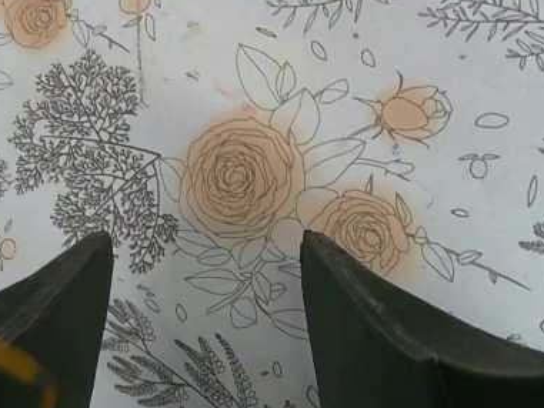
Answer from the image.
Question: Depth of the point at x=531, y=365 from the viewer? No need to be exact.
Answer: approximately 0.07 metres

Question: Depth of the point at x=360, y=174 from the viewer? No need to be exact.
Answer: approximately 0.17 metres

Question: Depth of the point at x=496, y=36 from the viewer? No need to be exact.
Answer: approximately 0.17 metres

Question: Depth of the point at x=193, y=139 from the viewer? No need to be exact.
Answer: approximately 0.18 metres

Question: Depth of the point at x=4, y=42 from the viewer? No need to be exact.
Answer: approximately 0.21 metres

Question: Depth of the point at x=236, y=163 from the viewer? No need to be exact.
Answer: approximately 0.18 metres

